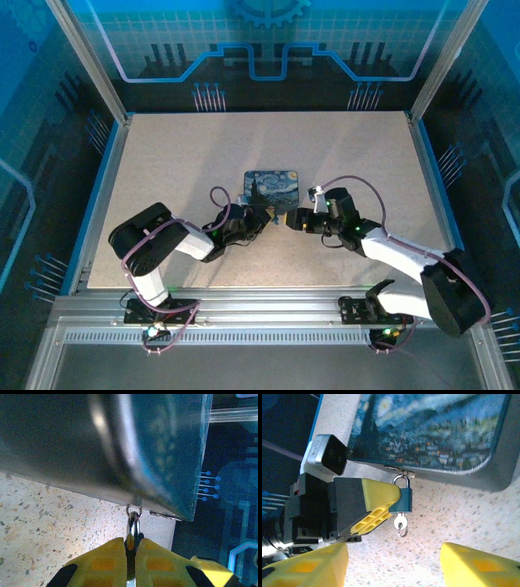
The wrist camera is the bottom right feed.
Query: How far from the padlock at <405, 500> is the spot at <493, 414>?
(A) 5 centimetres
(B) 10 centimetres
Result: B
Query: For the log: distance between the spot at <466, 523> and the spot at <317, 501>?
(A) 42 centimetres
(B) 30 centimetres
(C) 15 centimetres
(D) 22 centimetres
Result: C
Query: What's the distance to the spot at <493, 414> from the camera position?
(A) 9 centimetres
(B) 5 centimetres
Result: A
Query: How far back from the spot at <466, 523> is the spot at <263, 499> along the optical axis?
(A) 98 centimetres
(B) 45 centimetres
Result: B
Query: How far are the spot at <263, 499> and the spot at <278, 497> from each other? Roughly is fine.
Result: 5 centimetres.
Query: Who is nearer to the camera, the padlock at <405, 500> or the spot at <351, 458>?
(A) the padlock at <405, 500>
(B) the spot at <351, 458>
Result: A
